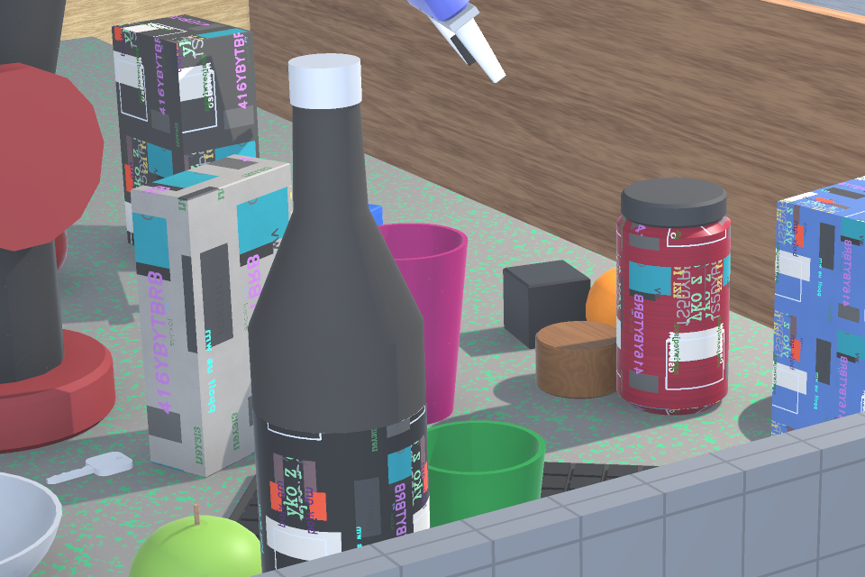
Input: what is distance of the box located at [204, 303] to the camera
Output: Somewhere near 1.19 metres.
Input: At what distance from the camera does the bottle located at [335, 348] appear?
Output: Its depth is about 0.87 metres.
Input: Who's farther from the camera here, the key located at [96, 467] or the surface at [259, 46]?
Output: The surface at [259, 46] is further.
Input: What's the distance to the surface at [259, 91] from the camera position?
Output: Looks like 2.61 metres.
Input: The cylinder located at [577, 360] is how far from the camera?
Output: It's 1.31 metres away.
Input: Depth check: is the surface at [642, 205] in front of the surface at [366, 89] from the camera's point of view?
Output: yes
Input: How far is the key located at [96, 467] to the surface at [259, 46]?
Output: The distance is about 1.42 metres.
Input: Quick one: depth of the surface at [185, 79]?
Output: Somewhere near 1.55 metres.
